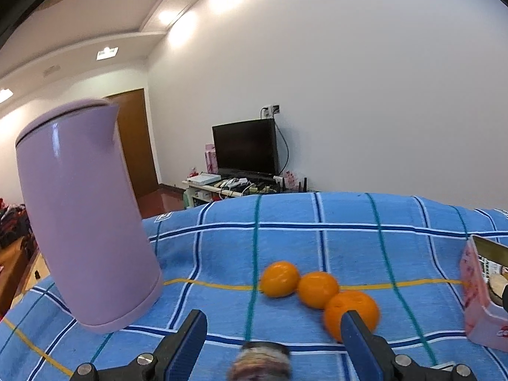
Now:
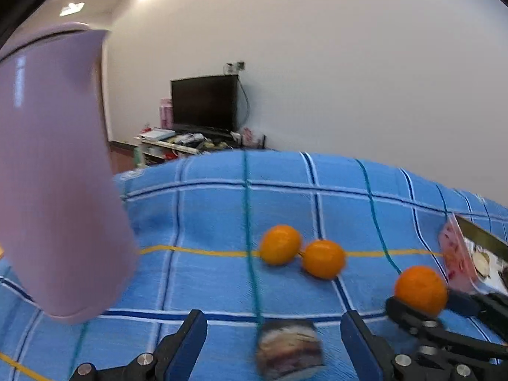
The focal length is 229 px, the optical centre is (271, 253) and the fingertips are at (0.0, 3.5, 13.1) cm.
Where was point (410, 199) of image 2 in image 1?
[424, 227]
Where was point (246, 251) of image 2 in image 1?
[252, 285]
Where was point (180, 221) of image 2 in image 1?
[198, 258]
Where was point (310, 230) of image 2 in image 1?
[315, 265]
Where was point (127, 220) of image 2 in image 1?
[156, 256]
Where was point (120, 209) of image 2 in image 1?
[148, 247]
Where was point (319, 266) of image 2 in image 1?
[311, 297]
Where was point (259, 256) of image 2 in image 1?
[261, 289]
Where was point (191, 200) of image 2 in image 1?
[208, 240]
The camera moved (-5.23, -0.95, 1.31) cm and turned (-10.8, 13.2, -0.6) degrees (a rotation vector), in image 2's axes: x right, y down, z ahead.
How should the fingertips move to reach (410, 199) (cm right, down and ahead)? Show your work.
Same point in image 1: (424, 227)
Lens distortion: large, but it has little effect on this depth
Corrected for the turn = (424, 227) rotated by (10.8, -13.2, 0.6) degrees = (361, 189)
Parallax in x = 361 − 410 = -49 px
Pixels from centre = 361 − 271 = 90 px
Depth = (focal length × move right − pixels from centre × move ahead) ÷ parallax = (229 × (-5.23) − 90 × 1.31) ÷ (-49) = (-1197.67 − 117.9) ÷ (-49) = -1315.57 ÷ (-49) = 26.8 cm
Right of the camera ≈ 19.1 cm
Down from the camera ≈ -7.4 cm
Offset = (right, down, depth) − fingertips = (19.1, -7.4, 26.8) − (0.0, 3.5, 13.1) = (19.1, -10.9, 13.7) cm
Between the fingers? no
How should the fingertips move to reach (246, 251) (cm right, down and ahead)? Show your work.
Same point in image 1: (252, 285)
Lens distortion: small
Corrected for the turn = (252, 285) rotated by (10.8, -13.2, 0.6) degrees = (197, 241)
Parallax in x = 197 − 246 = -49 px
Pixels from centre = 197 − 271 = -74 px
Depth = (focal length × move right − pixels from centre × move ahead) ÷ parallax = (229 × (-5.23) − (-74) × 1.31) ÷ (-49) = (-1197.67 − (-96.94)) ÷ (-49) = -1100.73 ÷ (-49) = 22.5 cm
Right of the camera = (x − centre x) × depth ÷ focal length = (246 − 271) × 22.5 ÷ 229 = -2.5 cm
Down from the camera = (y − centre y) × depth ÷ focal length = (251 − 253) × 22.5 ÷ 229 = -0.2 cm
Offset = (right, down, depth) − fingertips = (-2.5, -0.2, 22.5) − (0.0, 3.5, 13.1) = (-2.5, -3.7, 9.4) cm
Between the fingers? no
